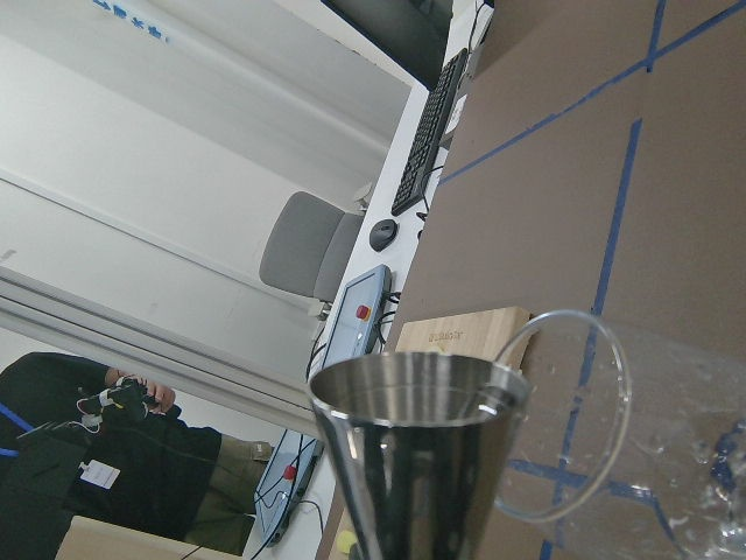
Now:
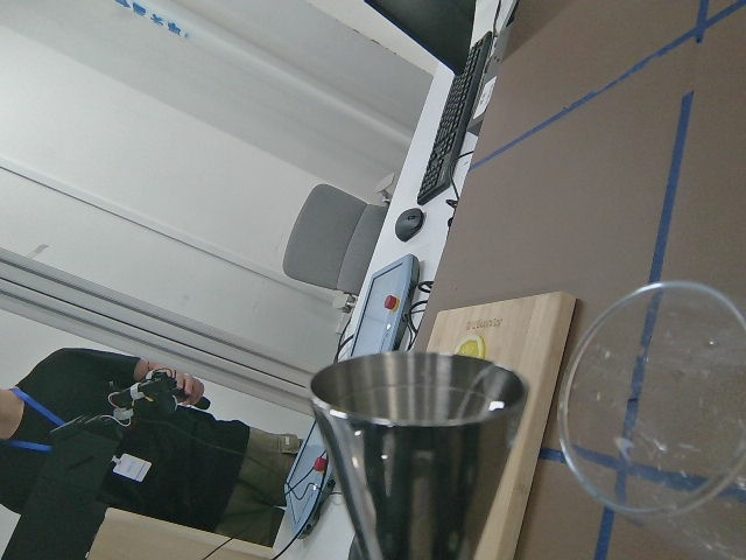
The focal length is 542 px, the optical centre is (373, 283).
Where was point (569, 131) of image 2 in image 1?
[530, 151]
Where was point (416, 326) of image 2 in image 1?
[385, 336]
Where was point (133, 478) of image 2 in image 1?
[101, 486]
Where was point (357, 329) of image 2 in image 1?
[329, 338]
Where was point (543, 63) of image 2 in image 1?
[510, 84]
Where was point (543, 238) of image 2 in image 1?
[504, 254]
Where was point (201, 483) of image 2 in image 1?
[170, 491]
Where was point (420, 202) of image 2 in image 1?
[394, 213]
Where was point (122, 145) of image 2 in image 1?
[99, 148]
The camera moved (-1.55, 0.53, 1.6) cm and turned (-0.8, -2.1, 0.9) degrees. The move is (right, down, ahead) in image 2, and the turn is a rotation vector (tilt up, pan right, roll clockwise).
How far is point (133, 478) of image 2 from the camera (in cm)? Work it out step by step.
Same point in image 1: (101, 486)
Lens distortion: small
With the camera's turn undone = (101, 486) rotated by (0.8, 2.1, -0.9) degrees = (130, 478)
Disparity in x = 130 - 133 = -3 px, too small to triangulate
Depth by eye ≈ 153.5 cm
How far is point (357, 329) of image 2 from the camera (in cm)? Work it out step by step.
Same point in image 1: (329, 338)
Lens distortion: small
With the camera's turn undone = (329, 338) rotated by (0.8, 2.1, -0.9) degrees = (350, 331)
Disparity in x = 350 - 357 = -7 px, too small to triangulate
Depth by eye ≈ 128.1 cm
